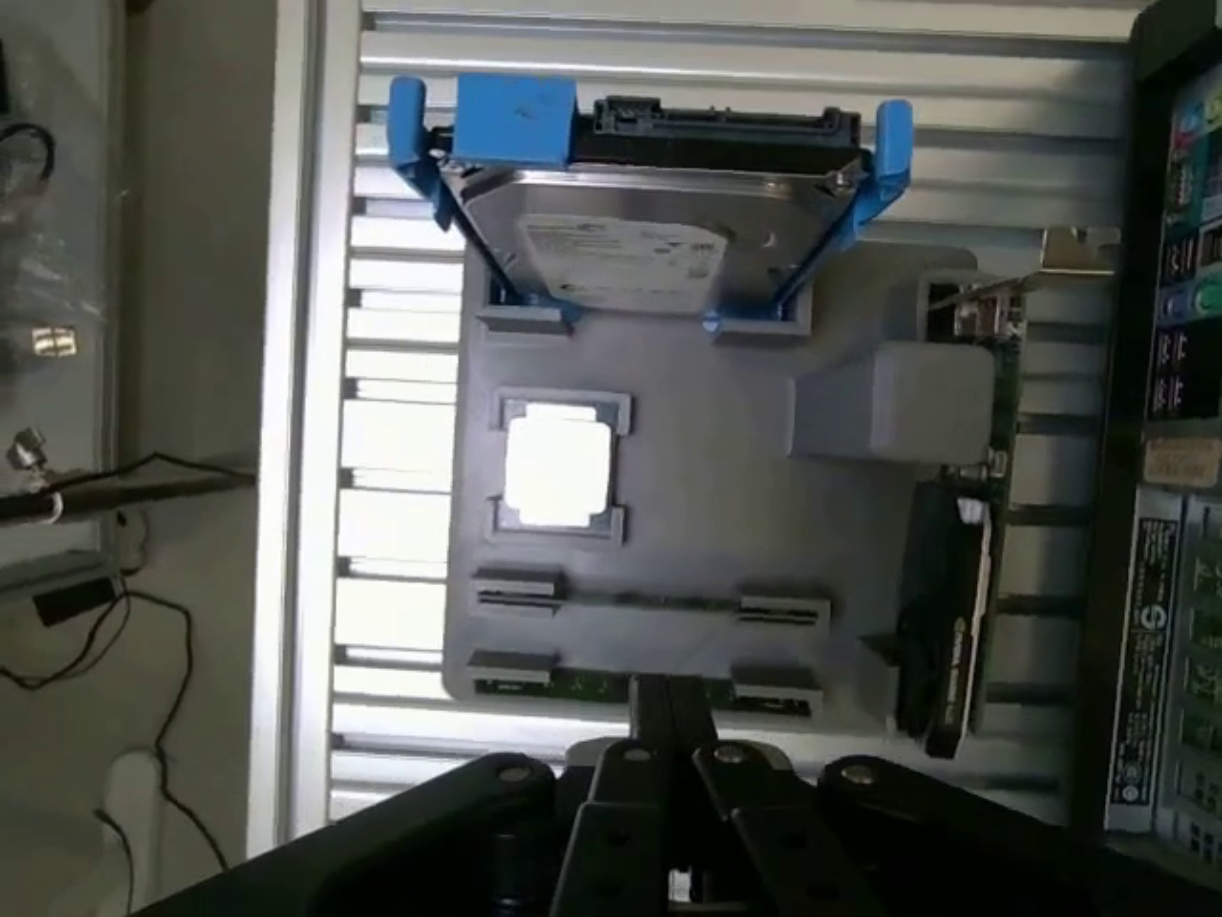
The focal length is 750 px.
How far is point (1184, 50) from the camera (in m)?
0.274
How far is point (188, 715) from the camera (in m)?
1.211
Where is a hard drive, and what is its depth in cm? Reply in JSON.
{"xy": [619, 249], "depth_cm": 22.4}
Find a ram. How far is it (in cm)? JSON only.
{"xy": [598, 679], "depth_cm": 31.8}
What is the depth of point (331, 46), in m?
0.328
